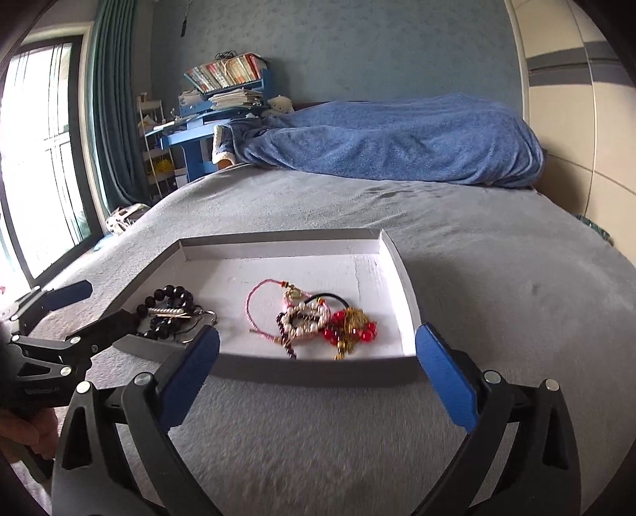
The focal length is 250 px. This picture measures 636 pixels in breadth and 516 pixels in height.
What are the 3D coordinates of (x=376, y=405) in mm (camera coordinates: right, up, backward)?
(42, -98, -142)

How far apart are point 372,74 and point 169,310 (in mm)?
1761

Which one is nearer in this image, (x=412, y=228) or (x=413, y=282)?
(x=413, y=282)

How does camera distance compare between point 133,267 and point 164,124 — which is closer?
point 133,267

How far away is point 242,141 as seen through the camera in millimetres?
936

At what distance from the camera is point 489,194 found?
1.973ft

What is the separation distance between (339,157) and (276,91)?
109.2 cm

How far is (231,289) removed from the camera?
10.57 inches

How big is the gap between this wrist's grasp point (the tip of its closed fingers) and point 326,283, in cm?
13.7

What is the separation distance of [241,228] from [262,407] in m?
0.348

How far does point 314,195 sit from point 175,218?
345 millimetres

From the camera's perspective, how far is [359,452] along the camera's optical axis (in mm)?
112

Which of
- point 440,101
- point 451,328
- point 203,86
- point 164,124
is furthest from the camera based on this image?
point 203,86

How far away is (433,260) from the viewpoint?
0.299m

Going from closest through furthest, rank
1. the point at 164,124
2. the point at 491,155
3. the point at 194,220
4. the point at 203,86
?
the point at 194,220 < the point at 491,155 < the point at 164,124 < the point at 203,86

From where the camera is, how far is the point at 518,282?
0.763 ft

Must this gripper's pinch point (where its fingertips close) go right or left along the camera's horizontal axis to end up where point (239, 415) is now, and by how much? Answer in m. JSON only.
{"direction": "left", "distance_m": 0.053}

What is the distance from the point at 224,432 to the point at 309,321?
4.59 inches

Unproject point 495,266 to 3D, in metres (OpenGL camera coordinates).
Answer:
(0.250, -0.008, -0.271)

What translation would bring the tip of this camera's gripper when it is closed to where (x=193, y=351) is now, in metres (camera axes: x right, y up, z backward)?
(-0.049, 0.001, 0.045)

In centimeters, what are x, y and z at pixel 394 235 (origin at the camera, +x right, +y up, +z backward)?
(12.5, 4.0, -37.2)

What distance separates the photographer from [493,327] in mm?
183

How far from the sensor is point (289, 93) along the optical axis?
144.3 centimetres

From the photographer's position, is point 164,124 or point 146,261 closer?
point 146,261

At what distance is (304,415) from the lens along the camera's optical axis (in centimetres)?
13.9

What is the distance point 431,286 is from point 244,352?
20.4 cm

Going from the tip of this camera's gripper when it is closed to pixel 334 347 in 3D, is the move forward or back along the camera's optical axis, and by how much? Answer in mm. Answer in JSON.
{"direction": "forward", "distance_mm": 59}
